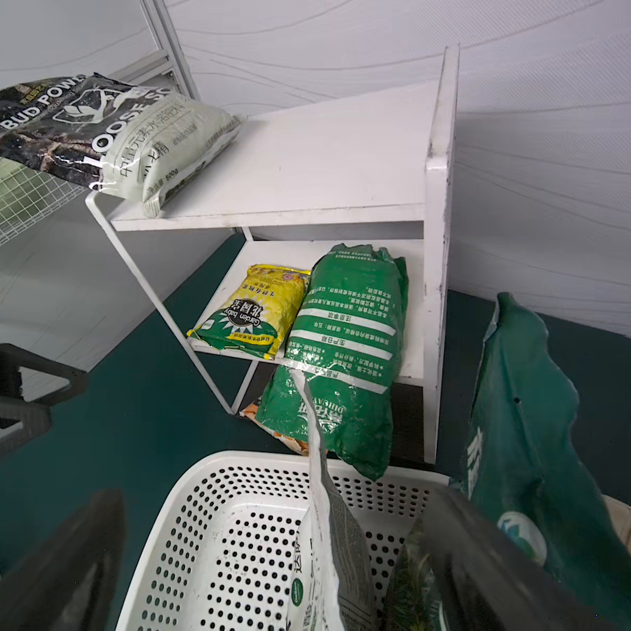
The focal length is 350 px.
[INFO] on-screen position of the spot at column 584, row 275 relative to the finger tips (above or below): above
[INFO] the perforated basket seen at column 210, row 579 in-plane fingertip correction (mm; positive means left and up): [+68, -368]
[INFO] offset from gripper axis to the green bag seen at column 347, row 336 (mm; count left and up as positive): [-76, -85]
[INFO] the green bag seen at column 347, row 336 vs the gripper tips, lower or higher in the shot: higher
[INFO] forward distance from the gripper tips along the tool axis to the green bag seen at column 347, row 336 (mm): 234
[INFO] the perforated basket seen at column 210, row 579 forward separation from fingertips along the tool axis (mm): 181
